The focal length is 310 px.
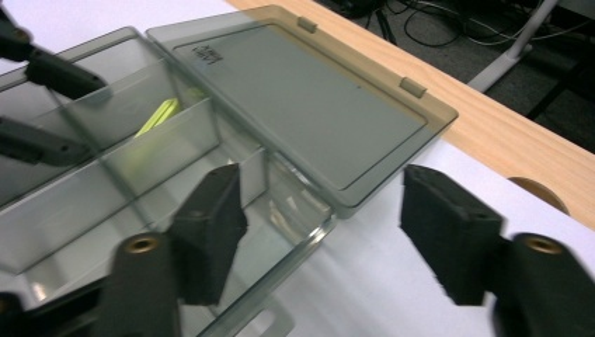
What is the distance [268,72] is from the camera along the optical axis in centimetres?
24.6

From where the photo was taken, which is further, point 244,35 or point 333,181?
point 244,35

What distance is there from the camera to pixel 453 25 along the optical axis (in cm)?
145.3

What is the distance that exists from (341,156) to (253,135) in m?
0.068

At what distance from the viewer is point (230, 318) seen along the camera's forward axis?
11.2cm

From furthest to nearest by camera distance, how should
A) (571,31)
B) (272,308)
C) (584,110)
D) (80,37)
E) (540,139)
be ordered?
(571,31)
(584,110)
(80,37)
(540,139)
(272,308)

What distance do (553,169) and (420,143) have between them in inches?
4.55

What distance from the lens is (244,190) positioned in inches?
6.57

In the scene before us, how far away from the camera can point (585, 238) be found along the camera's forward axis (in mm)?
173

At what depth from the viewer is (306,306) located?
0.498 feet

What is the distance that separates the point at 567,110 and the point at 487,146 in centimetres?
132.4

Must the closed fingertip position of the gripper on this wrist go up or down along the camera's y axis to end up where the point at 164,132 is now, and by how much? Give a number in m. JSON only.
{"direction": "up", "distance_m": 0.026}

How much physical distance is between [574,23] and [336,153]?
5.290ft

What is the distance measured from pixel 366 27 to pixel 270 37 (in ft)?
4.354

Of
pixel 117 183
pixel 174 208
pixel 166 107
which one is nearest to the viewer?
pixel 117 183

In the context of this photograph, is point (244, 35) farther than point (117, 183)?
Yes

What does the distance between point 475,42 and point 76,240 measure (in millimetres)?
1660

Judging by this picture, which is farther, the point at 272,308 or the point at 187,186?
the point at 187,186

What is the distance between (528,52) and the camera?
4.443 ft

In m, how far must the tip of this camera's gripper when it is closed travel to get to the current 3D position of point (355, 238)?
0.073

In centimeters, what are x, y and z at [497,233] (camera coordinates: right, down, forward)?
(4.4, 1.5, 6.7)

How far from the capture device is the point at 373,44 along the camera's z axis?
0.315 meters

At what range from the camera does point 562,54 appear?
1.360 meters

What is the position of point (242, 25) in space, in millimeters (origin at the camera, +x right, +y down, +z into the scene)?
(-51, -131, 280)

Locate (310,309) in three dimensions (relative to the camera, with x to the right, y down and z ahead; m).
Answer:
(0.007, 0.070, 0.151)

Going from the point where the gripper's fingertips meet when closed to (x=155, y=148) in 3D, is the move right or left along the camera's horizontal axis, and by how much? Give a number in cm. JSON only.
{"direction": "left", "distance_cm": 8.6}

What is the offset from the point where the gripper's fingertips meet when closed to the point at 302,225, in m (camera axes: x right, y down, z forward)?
(-0.006, 0.026, 0.062)
